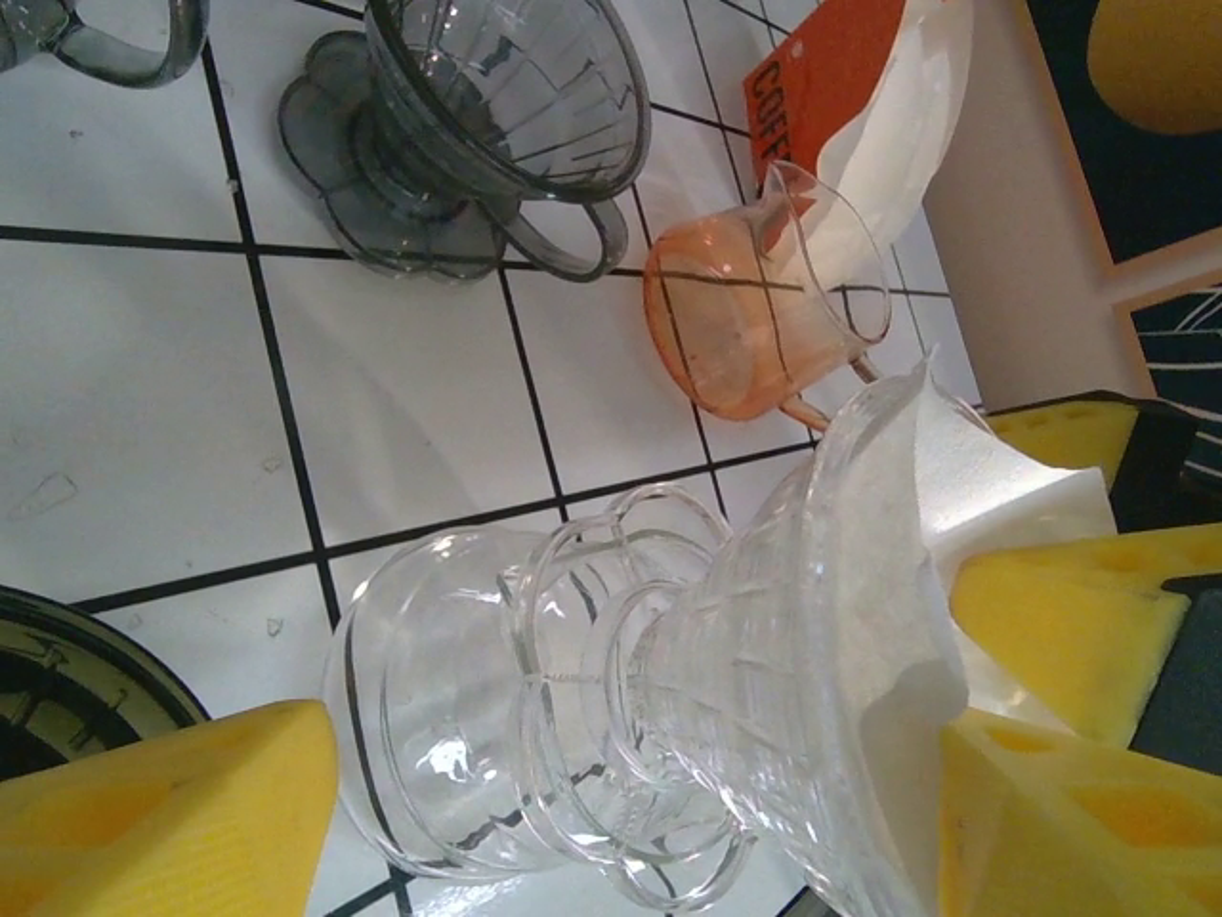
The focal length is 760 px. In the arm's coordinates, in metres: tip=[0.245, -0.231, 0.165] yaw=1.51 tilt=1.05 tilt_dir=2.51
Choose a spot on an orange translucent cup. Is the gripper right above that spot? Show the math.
Orange translucent cup: at (755, 316)
Where the gripper would land: (214, 740)
Error right in the image ≈ 0.223 m
Error up in the image ≈ 0.213 m
Image right, in the arm's axes = (cos(yaw), sin(yaw)) = (cos(1.51), sin(1.51)) = (0.061, 0.998)
Image up, in the arm's axes = (-sin(yaw), cos(yaw)) = (-0.998, 0.061)
Move = error right * image right + error up * image up = 0.223 * (0.061, 0.998) + 0.213 * (-0.998, 0.061) = (-0.199, 0.236) m
Target = tip + move = (0.245, -0.231) + (-0.199, 0.236) = (0.046, 0.005) m
Distance to move = sqrt((-0.199)^2 + 0.236^2) = 0.309 m
Lined up (within 0.02 m)? 0.309 >= 0.02, so no
